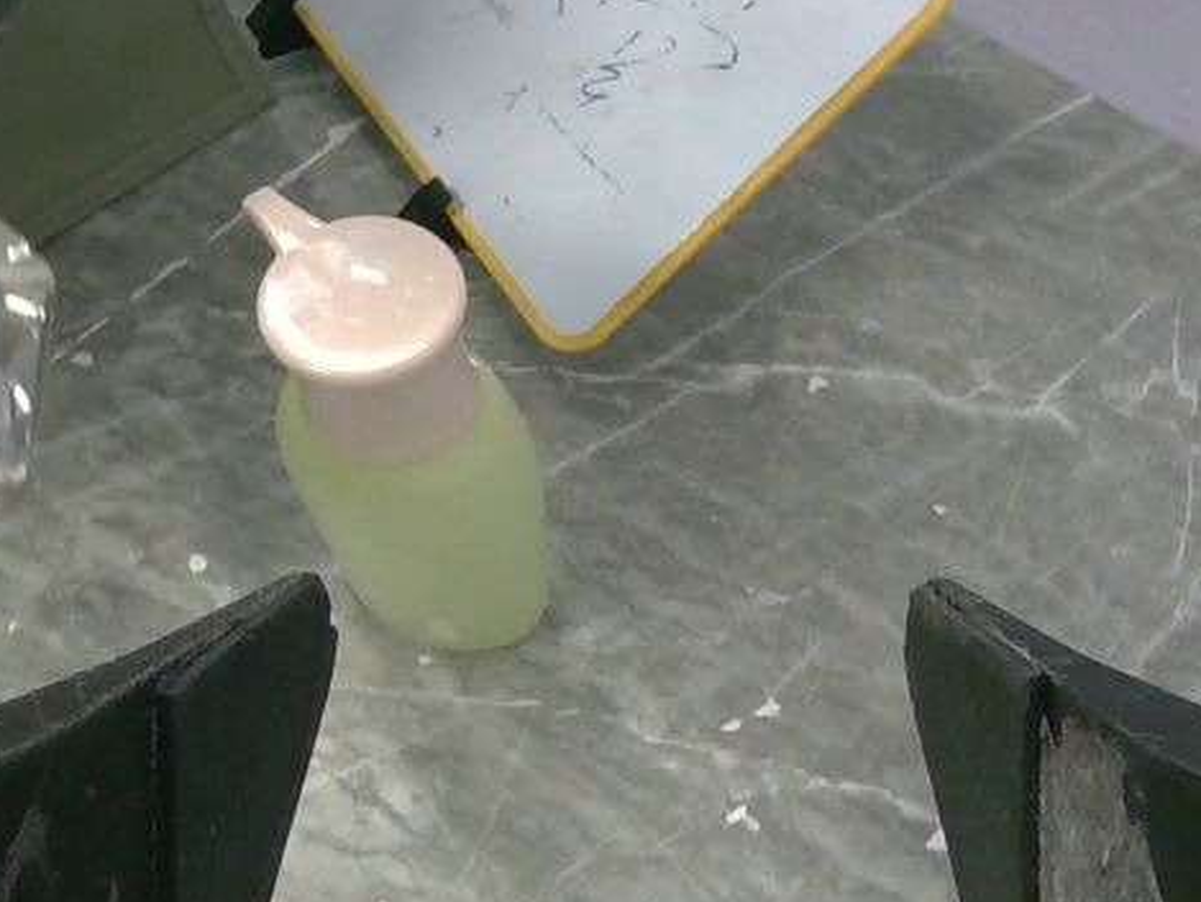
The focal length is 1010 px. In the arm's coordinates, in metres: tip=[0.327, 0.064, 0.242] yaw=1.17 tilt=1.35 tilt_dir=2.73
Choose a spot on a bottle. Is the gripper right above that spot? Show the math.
Bottle: pixel (408, 449)
Going straight down, the gripper lands at: (601, 816)
Gap right in the image ≈ -0.054 m
Gap up in the image ≈ 0.068 m
Image right, in the arm's axes = (cos(yaw), sin(yaw)) = (cos(1.17), sin(1.17)) = (0.390, 0.921)
Image up, in the arm's axes = (-sin(yaw), cos(yaw)) = (-0.921, 0.390)
Move = gap right × image right + gap up × image up = -0.054 × (0.390, 0.921) + 0.068 × (-0.921, 0.390) = (-0.084, -0.023) m
Goal = tip + move = (0.327, 0.064) + (-0.084, -0.023) = (0.243, 0.041) m
Length of the move = √((-0.084)² + (-0.023)²) = 0.087 m
Lined up (within 0.02 m)? 0.087 ≥ 0.02, so no
